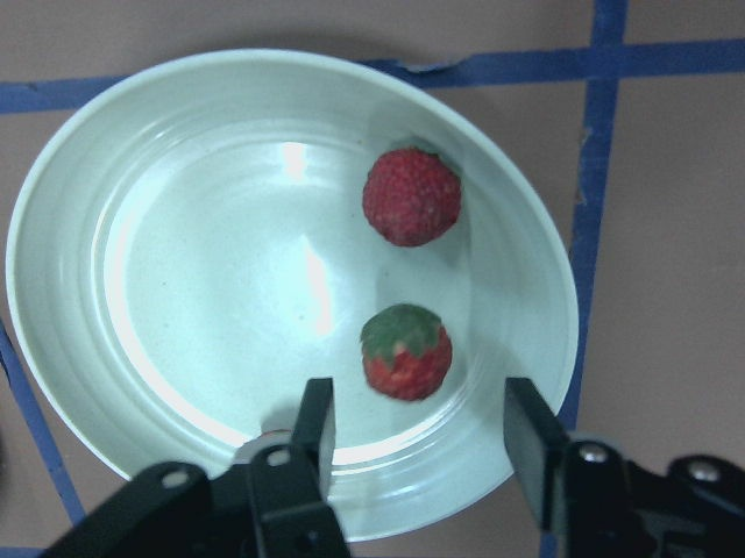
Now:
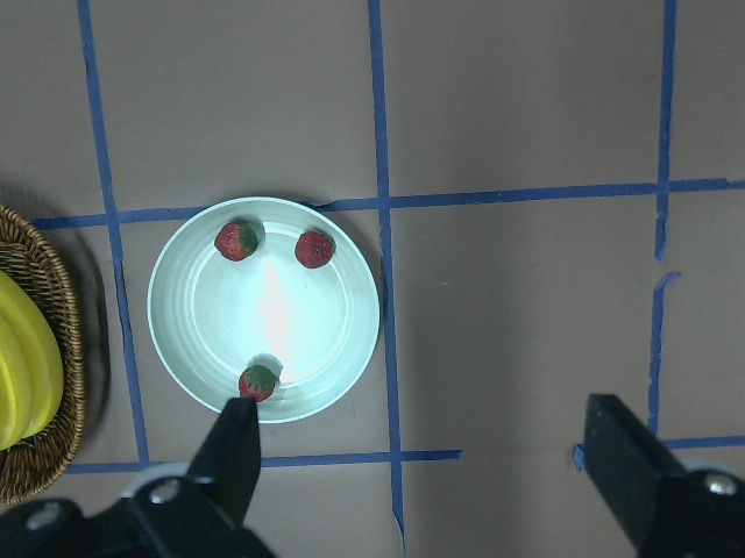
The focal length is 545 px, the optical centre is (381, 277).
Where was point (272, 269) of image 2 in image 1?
[304, 231]
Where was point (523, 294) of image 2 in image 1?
out of view
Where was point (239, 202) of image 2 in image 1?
[207, 66]
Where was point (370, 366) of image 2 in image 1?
hidden
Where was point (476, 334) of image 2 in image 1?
out of view
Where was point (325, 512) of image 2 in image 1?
out of view
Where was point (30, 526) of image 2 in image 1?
on the gripper
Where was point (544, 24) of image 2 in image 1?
out of view
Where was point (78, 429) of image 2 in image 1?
out of view
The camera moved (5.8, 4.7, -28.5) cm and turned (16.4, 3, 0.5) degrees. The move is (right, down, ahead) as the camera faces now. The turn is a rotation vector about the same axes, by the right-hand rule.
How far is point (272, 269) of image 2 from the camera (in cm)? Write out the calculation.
Match in image 1: (304, 231)
Lens distortion: small
Without the rotation = (304, 231) rotated by (-16.4, -3, -0.5) degrees = (273, 390)
Parallax in y = 390 - 269 = 121 px
Pixels from centre = 390 - 277 = 113 px
Depth = (focal length · move down - pixels from centre · move ahead) / parallax = (545 · 4.7 - 113 · (-28.5)) / 121 = (2561.5 - (-3220.5)) / 121 = 5782 / 121 = 47.8 cm
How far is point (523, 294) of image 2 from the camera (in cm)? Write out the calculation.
Match in image 1: out of view, so can't triangulate
Depth by eye ≈ 48.1 cm
